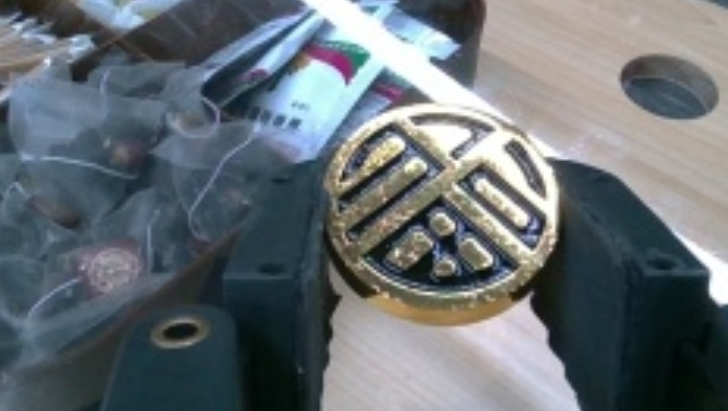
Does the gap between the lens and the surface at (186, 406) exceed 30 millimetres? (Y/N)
Y
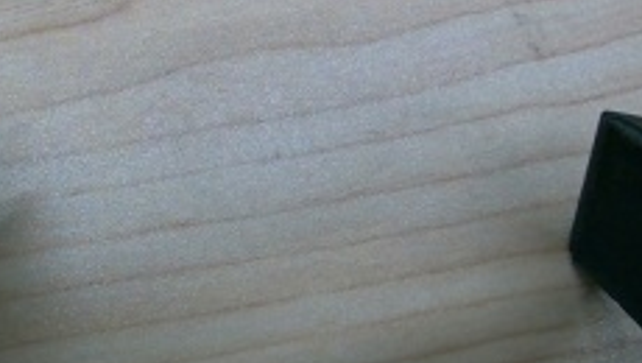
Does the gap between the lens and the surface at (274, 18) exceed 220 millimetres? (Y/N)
N
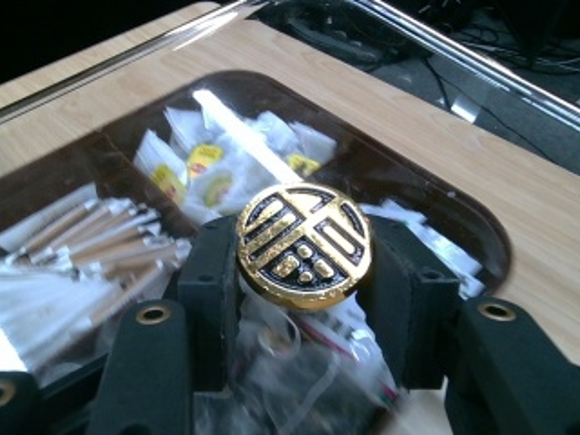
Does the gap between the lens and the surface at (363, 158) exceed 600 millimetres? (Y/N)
N
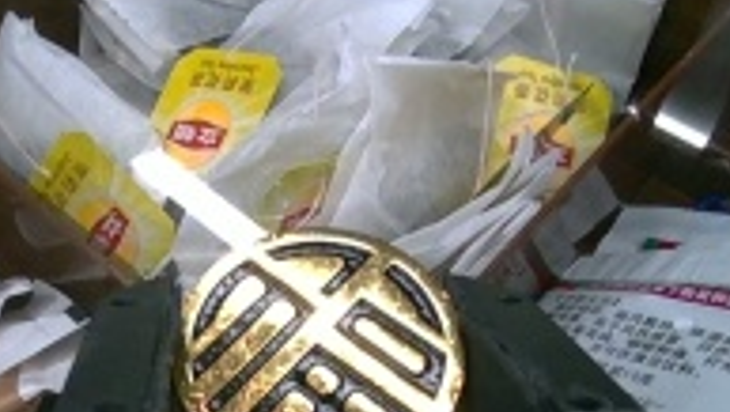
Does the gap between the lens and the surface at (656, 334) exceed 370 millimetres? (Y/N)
N
